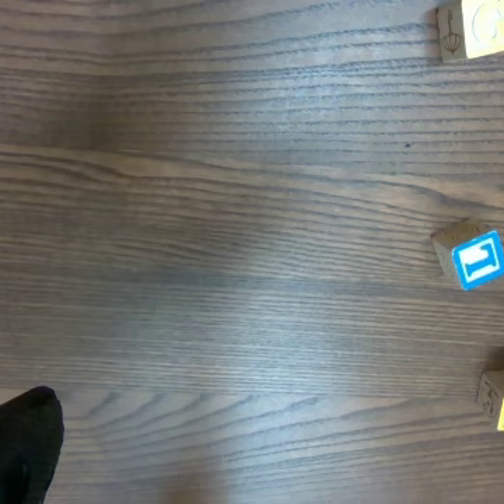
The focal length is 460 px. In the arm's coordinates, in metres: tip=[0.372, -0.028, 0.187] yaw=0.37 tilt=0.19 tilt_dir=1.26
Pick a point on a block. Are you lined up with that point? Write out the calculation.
Block: pixel (478, 23)
Where the gripper would land: (252, 211)
Error right in the picture ≈ 0.116 m
Error up in the picture ≈ 0.104 m
Picture right, in the arm's axes = (cos(yaw), sin(yaw)) = (cos(0.37), sin(0.37)) = (0.932, 0.362)
Picture up, in the arm's axes = (-sin(yaw), cos(yaw)) = (-0.362, 0.932)
Move = error right × picture right + error up × picture up = 0.116 × (0.932, 0.362) + 0.104 × (-0.362, 0.932) = (0.070, 0.139) m
New position = tip + move = (0.372, -0.028) + (0.070, 0.139) = (0.442, 0.111) m
Length of the move = √(0.070² + 0.139²) = 0.156 m
Lined up (within 0.02 m)? 0.156 ≥ 0.02, so no
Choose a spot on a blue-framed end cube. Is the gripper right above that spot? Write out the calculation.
Blue-framed end cube: pixel (478, 256)
Where the gripper would land: (252, 211)
Error right in the picture ≈ 0.135 m
Error up in the picture ≈ -0.023 m
Picture right, in the arm's axes = (cos(yaw), sin(yaw)) = (cos(0.37), sin(0.37)) = (0.932, 0.362)
Picture up, in the arm's axes = (-sin(yaw), cos(yaw)) = (-0.362, 0.932)
Move = error right × picture right + error up × picture up = 0.135 × (0.932, 0.362) + (-0.023) × (-0.362, 0.932) = (0.134, 0.027) m
New position = tip + move = (0.372, -0.028) + (0.134, 0.027) = (0.506, -0.001) m
Length of the move = √(0.134² + 0.027²) = 0.137 m
Lined up (within 0.02 m)? 0.137 ≥ 0.02, so no
